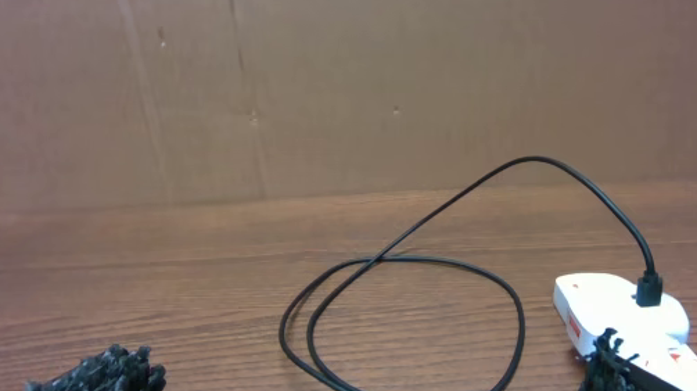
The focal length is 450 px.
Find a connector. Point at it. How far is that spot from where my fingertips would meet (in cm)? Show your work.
Where the fingertips would meet: at (366, 372), depth ≈ 9.5 cm
Connector: at (650, 284), depth ≈ 29.0 cm
Ahead = object depth − fingertip depth = 29.0 − 9.5 = 19.5 cm
Right of the fingertips ≈ 18.4 cm
Down from the fingertips ≈ 1.5 cm
Straight-line distance = √(ahead² + right² + down²) = √(19.5² + 18.4² + 1.5²) = 26.9 cm
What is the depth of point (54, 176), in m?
0.656
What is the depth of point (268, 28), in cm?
56.1
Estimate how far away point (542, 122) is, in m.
0.594
